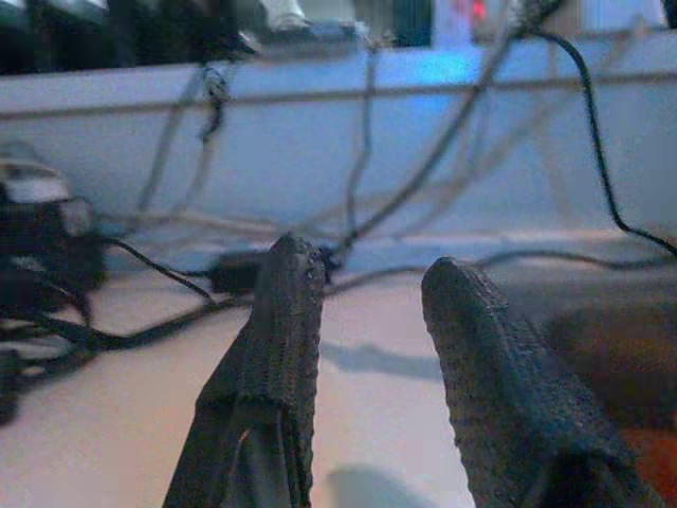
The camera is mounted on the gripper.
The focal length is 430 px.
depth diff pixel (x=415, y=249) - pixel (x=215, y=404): 42.2 cm
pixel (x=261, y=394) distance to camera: 6.1 cm
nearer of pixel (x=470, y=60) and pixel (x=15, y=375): Pixel (x=15, y=375)
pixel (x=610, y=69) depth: 40.9 cm
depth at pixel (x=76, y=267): 44.7 cm
